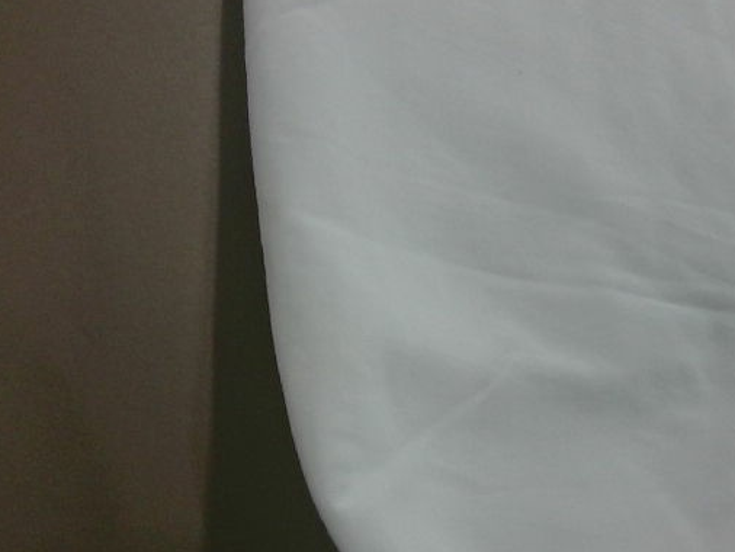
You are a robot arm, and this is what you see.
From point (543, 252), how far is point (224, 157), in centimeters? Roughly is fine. 11 centimetres.
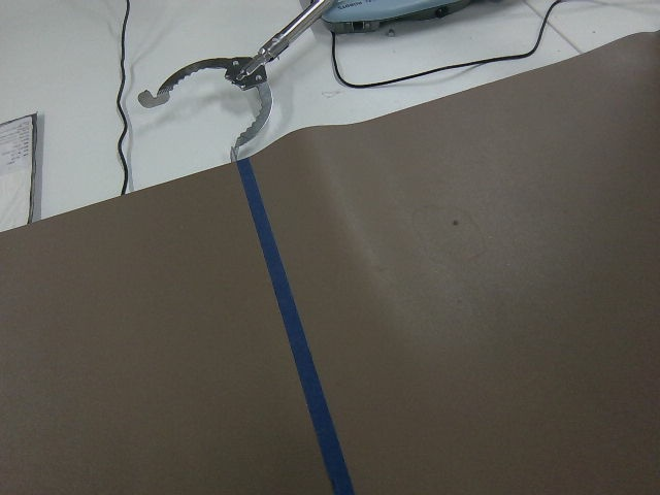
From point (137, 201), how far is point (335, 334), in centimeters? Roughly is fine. 19 centimetres.
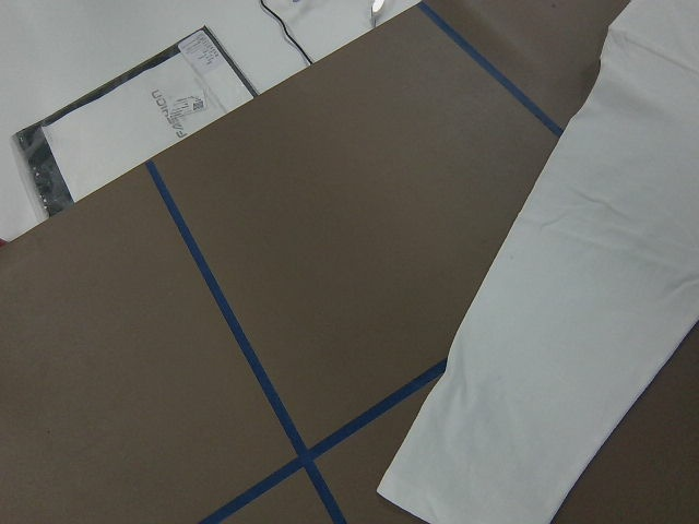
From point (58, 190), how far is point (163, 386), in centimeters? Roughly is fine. 42 centimetres.
